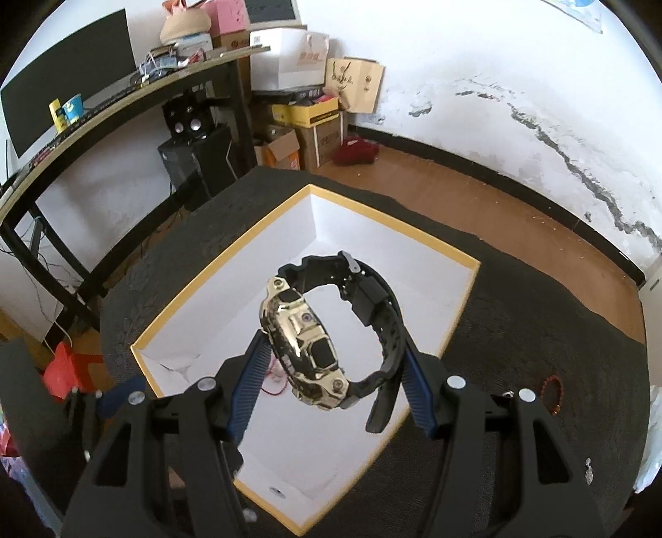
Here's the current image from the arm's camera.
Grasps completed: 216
Prompt: Estimate the distance that separates the box located at (430, 248) and the point at (148, 219). Use a full sentence.
Response: In the real scene, the box located at (430, 248) and the point at (148, 219) are separated by 1360 millimeters, point to point.

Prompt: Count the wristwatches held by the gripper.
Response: There is one wristwatch in the gripper.

Prompt: depth of the point at (427, 93)
Use a full sentence.
Response: The point at (427, 93) lies at roughly 1083 millimeters from the camera.

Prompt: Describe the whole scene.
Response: A gripper holds a black and gold wristwatch above an open white box with a tan rim, which sits on a dark cloth-covered surface. Behind it are a black-framed desk with a monitor, a speaker and a stack of cardboard boxes. The white wall on the right is cracked and peeling above a brown floor.

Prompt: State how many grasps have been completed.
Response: 216 grasps

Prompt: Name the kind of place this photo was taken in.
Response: A cluttered indoor room

